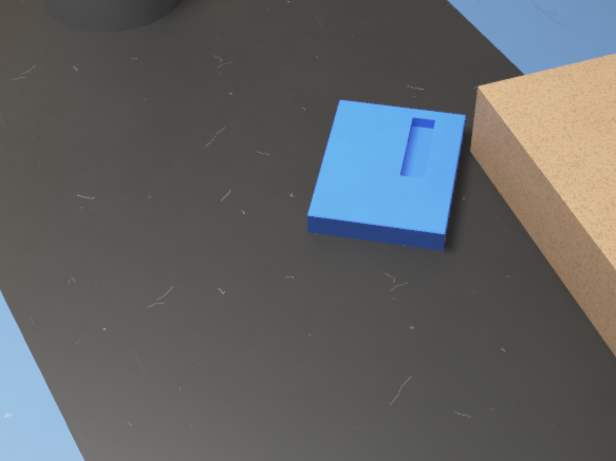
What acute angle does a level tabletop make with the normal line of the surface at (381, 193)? 90°.
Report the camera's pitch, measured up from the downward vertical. 46°.
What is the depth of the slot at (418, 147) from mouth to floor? 6 mm.
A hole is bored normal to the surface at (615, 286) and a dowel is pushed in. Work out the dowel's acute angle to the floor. 0°.
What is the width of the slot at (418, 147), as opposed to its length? 12 mm.
